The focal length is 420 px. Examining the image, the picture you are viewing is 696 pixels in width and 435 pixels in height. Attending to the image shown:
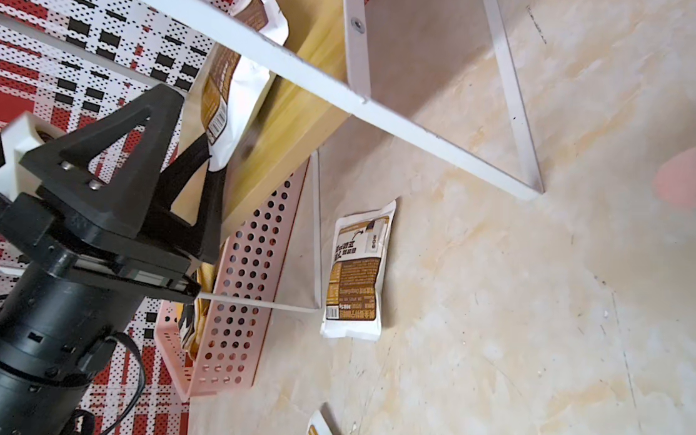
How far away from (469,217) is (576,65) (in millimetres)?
124

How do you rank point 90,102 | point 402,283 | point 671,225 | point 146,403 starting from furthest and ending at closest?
1. point 146,403
2. point 90,102
3. point 402,283
4. point 671,225

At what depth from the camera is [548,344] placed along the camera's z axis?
0.249m

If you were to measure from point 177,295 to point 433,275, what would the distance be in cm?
19.2

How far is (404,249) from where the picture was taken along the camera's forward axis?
38.5 centimetres

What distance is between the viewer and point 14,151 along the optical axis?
0.276m

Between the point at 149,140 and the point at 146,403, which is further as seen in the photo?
the point at 146,403

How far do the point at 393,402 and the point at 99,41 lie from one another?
1.956ft

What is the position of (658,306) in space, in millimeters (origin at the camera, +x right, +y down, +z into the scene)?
(166, 44, 203)

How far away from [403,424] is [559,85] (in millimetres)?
273

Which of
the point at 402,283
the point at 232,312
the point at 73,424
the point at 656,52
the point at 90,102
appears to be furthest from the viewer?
the point at 90,102

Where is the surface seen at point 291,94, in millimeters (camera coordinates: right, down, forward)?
(-30, -64, 247)

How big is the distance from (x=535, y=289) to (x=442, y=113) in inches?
7.23

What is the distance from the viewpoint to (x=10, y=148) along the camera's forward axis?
27.8cm

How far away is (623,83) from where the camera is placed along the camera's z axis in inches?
9.82

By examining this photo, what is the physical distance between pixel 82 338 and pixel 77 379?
2.9cm

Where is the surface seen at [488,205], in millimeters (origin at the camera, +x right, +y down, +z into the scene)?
(110, -8, 315)

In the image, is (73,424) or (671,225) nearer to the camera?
(671,225)

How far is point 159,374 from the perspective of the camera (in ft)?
2.734

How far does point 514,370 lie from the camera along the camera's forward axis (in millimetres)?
264

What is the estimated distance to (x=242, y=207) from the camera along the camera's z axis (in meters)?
0.279

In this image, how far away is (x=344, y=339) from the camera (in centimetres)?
43.2

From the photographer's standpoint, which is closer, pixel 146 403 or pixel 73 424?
pixel 73 424
